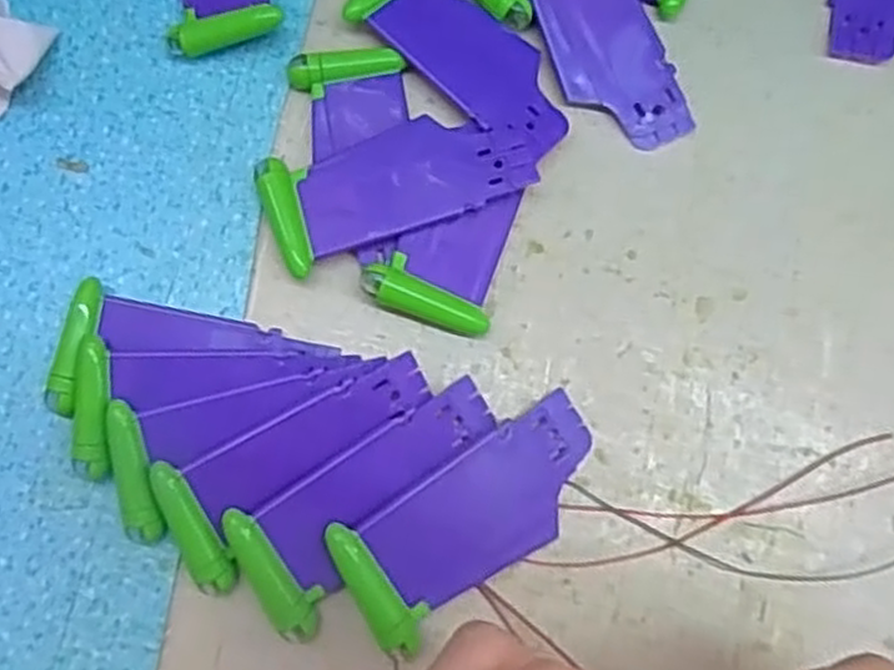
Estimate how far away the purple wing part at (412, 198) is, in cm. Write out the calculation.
Opposite edges: (270, 229), (519, 131)
True size ≈ 9.3 cm
Size in the image = √((519 - 270)² + (229 - 131)²) = 268 px
Focal length ≈ 850 px
Distance = focal length · true size / size in the image = 850 · 9.3 / 268 = 29.5 cm
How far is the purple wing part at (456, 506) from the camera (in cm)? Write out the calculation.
Opposite edges: (344, 587), (590, 439)
True size ≈ 9.0 cm
Size in the image = √((590 - 344)² + (587 - 439)²) = 287 px
Distance = focal length · true size / size in the image = 850 · 9.0 / 287 = 26.7 cm
